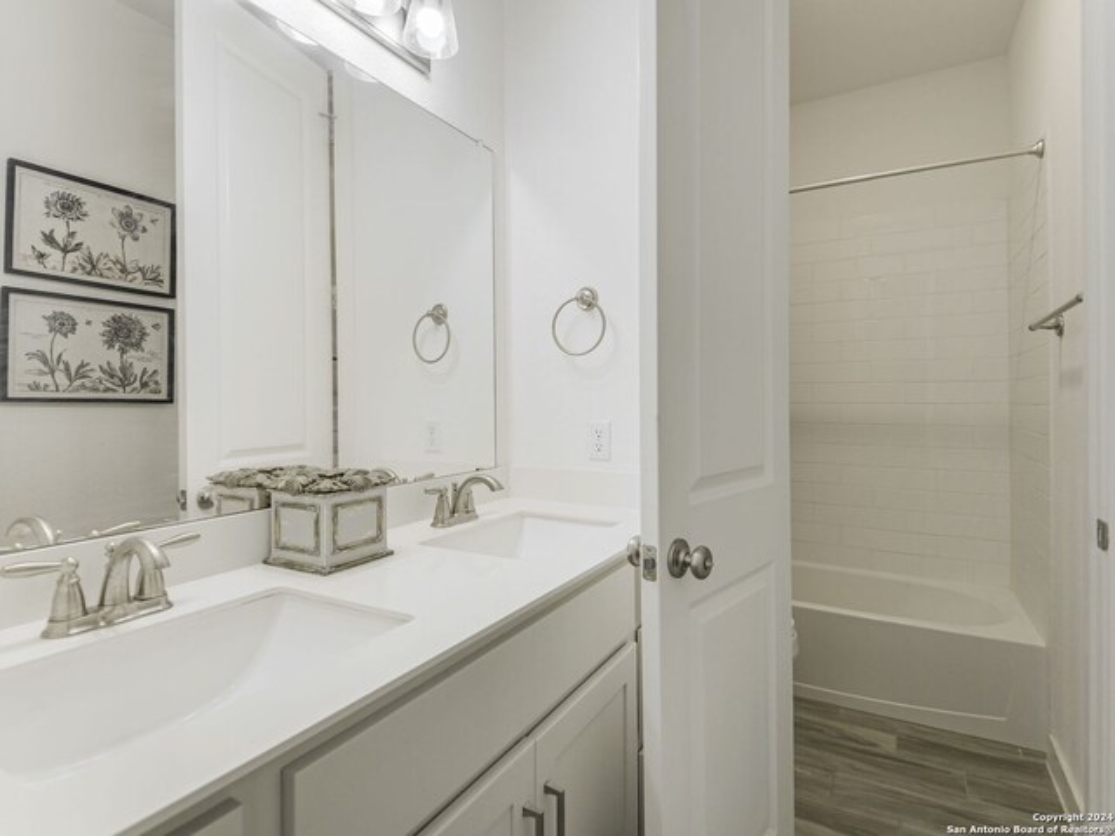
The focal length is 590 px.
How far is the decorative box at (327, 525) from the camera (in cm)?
116.4
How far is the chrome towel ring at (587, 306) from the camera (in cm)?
185.7
